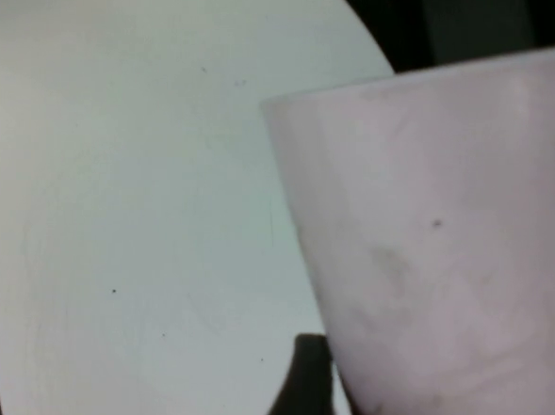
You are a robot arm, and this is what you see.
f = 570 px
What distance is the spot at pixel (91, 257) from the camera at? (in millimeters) about 349 mm
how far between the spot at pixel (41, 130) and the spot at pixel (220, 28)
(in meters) about 0.157 m
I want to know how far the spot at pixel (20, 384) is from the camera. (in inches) about 12.3 in
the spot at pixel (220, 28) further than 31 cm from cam yes
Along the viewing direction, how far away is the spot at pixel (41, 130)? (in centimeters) about 38.4 cm
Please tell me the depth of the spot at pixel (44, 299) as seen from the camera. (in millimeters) about 334 mm
